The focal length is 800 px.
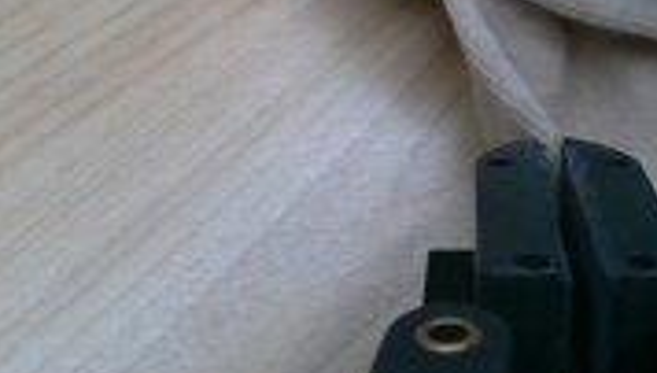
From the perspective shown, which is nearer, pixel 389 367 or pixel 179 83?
pixel 389 367

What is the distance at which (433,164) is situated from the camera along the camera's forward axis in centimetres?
13.0

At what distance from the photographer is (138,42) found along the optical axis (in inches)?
5.77

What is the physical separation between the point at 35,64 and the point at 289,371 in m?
0.07

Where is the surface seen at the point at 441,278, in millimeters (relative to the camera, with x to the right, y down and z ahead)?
(12, 10, 87)

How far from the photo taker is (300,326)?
0.12m

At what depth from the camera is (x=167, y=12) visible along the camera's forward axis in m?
0.15

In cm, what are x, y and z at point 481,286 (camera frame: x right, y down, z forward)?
(1.4, 0.9, 7.4)

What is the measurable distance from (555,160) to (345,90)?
47 mm

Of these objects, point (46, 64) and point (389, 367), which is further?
point (46, 64)

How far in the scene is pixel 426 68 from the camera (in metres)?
0.14

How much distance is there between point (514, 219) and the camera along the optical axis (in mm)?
83

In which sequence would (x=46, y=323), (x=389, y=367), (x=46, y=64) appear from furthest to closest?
(x=46, y=64) → (x=46, y=323) → (x=389, y=367)

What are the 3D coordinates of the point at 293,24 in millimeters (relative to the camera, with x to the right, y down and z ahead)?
(-6, -29, 145)

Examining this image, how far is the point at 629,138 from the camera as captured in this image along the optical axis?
0.12 m

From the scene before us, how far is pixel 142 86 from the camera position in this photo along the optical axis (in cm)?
14.2

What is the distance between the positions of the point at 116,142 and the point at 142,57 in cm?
1.7

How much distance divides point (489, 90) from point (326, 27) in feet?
0.14

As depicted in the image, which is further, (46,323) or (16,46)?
(16,46)

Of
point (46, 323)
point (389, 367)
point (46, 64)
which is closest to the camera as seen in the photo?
point (389, 367)

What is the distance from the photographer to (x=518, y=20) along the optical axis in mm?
122
